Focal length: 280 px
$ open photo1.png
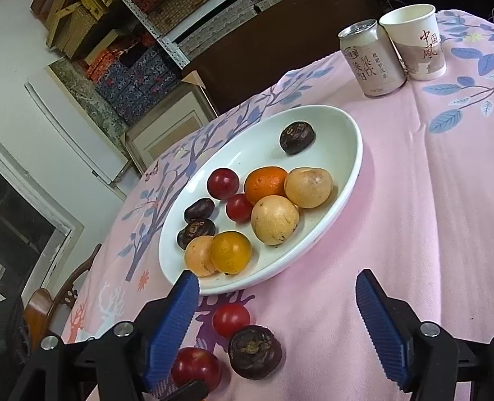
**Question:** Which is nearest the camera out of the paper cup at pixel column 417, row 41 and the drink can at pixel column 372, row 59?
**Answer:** The paper cup

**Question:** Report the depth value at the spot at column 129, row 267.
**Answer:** Around 436 mm

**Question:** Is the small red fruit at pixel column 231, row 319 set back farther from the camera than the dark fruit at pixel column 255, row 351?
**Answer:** Yep

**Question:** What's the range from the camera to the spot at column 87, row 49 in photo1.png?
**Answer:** Around 1314 mm

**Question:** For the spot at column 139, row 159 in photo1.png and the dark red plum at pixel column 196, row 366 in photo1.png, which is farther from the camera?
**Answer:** The spot at column 139, row 159 in photo1.png

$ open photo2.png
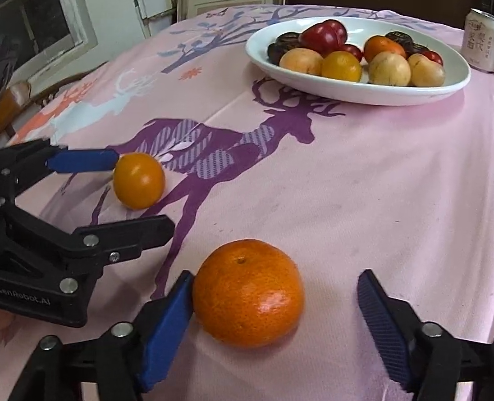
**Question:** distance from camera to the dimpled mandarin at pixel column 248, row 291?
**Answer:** Around 96 mm

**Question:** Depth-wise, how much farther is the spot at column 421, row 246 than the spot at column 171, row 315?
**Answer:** Around 42 mm

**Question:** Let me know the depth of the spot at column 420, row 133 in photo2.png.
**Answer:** Around 191 mm

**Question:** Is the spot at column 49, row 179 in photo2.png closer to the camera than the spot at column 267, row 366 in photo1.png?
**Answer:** Nope

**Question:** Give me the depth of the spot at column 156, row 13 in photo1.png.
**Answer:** Around 1004 mm

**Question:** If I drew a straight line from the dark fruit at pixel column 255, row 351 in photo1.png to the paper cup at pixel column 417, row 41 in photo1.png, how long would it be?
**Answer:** Around 339 mm

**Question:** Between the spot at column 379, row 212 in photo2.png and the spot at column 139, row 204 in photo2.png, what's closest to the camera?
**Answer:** The spot at column 379, row 212 in photo2.png

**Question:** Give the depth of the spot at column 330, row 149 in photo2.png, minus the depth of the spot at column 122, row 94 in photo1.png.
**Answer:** -1263 mm

